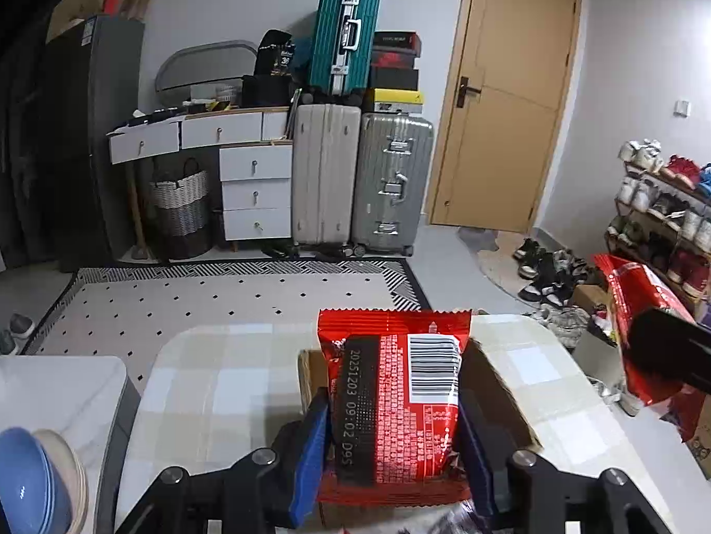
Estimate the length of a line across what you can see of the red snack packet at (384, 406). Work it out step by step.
True size ≈ 3.9 cm
Edge pixels: (331, 406), (457, 408)
Size in pixels = √((457 - 331)² + (408 - 406)²) = 126 px
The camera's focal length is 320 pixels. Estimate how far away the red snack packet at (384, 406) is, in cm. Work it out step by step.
Distance from the camera = focal length × true size / size in pixels = 320 × 3.9 / 126 = 9.9 cm
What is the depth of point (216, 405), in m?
0.39
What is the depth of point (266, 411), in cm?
39.8
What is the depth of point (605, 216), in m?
1.86
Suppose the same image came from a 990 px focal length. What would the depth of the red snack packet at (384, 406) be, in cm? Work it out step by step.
Distance from the camera = focal length × true size / size in pixels = 990 × 3.9 / 126 = 30.6 cm
